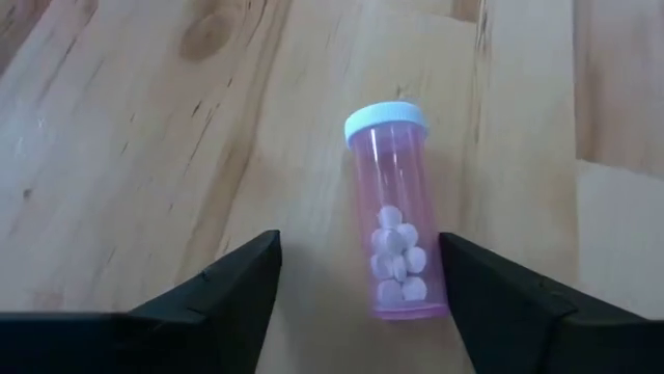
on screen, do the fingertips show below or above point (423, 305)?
above

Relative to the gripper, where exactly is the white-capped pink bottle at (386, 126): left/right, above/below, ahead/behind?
right by 0.6 cm; up by 3.9 cm; forward by 0.6 cm

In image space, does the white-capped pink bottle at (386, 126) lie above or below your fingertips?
above

